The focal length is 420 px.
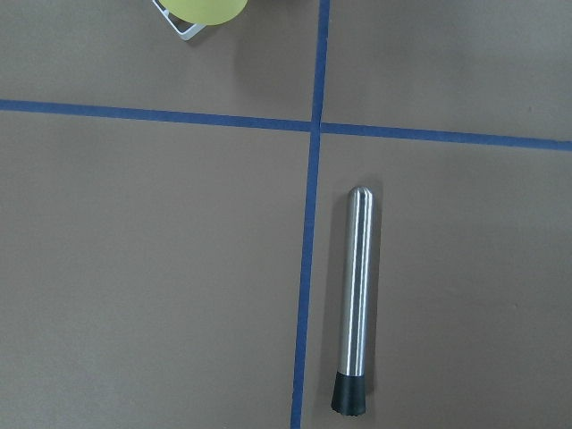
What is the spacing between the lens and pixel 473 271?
40.2 cm

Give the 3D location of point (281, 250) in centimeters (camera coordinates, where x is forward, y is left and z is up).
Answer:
(39.6, 0.4, -3.2)

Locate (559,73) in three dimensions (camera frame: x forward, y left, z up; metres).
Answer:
(0.400, -0.264, 0.139)

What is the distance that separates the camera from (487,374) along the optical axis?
15.92 inches

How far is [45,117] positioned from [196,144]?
143 mm

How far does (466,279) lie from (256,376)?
223mm

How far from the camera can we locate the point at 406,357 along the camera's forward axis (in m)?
0.402

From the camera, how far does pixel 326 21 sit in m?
0.393

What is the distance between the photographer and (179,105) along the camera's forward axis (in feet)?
1.282

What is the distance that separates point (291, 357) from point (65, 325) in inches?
8.50

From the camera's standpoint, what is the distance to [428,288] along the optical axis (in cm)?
40.1

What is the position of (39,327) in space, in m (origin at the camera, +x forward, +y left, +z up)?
(0.391, 0.233, -0.104)

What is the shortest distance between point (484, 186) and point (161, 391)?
36.7 cm

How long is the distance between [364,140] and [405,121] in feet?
0.143

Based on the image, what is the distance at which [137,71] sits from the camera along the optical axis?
1.277 ft

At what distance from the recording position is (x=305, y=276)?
15.65 inches

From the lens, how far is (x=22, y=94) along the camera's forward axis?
0.387 meters

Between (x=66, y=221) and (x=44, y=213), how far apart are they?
0.022 metres
